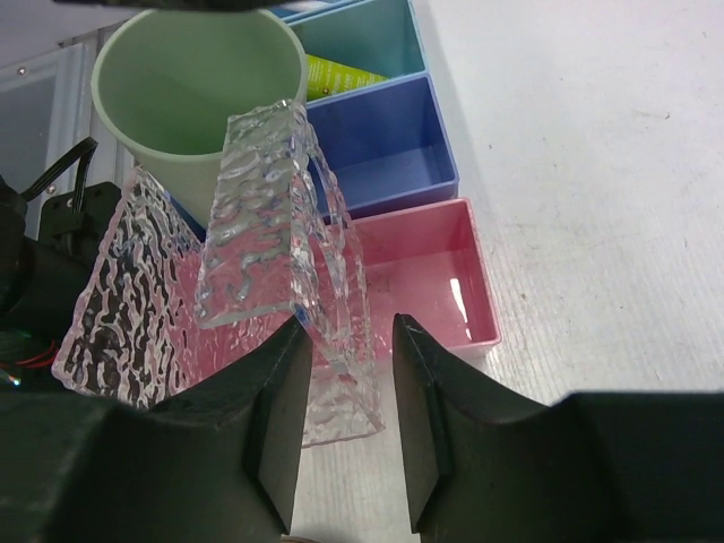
> depth from camera for the spot at 152,137
around 0.203 meters
> depth from camera for the spot at 101,89
around 0.176 meters
> depth from camera for the spot at 505,58
around 0.337 meters
> depth from camera for the spot at 34,61
around 0.450 meters
> depth from camera for the spot at 463,165
around 0.313 meters
> depth from camera for the spot at 450,70
around 0.344 meters
